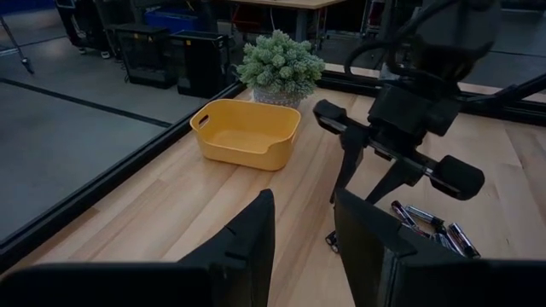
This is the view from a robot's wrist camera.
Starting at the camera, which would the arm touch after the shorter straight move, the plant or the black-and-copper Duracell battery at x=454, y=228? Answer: the black-and-copper Duracell battery
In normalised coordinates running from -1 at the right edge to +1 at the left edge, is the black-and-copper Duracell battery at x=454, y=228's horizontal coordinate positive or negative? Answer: negative
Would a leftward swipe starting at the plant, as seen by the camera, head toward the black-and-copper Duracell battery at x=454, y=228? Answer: no
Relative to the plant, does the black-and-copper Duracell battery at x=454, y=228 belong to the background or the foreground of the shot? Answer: the foreground
